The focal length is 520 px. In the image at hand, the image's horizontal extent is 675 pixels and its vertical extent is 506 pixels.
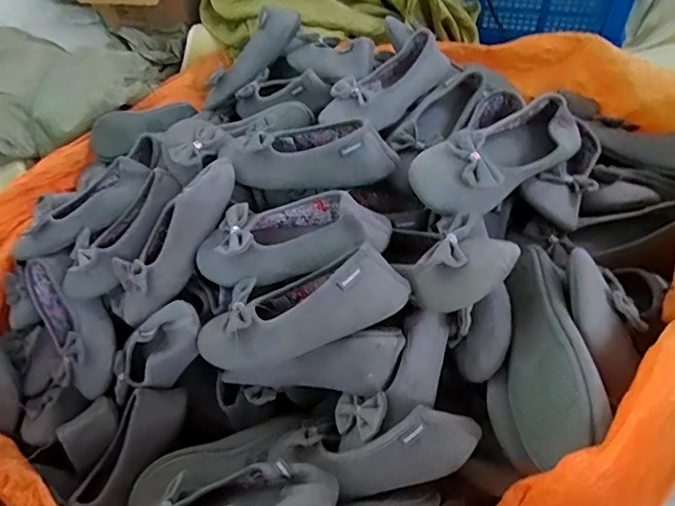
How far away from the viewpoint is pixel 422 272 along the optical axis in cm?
53.2

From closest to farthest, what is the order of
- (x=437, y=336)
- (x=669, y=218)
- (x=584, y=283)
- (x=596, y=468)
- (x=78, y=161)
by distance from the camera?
(x=596, y=468), (x=584, y=283), (x=437, y=336), (x=669, y=218), (x=78, y=161)

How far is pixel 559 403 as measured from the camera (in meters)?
0.46

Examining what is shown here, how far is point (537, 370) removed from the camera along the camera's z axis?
491 mm

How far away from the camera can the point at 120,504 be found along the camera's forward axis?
0.64 meters

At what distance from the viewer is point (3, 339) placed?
86.5 centimetres

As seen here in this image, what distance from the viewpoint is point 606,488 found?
390 mm

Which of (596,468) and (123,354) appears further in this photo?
(123,354)

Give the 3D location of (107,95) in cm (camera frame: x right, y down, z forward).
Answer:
(-46.6, -32.0, 107.6)

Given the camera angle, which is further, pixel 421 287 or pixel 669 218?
pixel 669 218

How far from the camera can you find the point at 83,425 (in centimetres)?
68.1

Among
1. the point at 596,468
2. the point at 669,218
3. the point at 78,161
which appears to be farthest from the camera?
the point at 78,161

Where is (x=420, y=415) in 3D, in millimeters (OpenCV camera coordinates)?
(78, 153, 489)

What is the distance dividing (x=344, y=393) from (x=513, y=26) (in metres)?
1.17

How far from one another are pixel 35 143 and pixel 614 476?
1255 mm

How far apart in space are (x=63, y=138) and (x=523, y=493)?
110.0 cm

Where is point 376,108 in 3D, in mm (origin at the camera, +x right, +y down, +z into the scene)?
(53, -195, 701)

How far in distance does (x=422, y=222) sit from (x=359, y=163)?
0.11 m

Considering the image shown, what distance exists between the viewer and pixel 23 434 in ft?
2.43

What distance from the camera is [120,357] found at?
2.341ft

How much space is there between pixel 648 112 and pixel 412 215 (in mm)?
451

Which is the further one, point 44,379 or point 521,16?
point 521,16

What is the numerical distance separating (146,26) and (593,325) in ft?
4.65
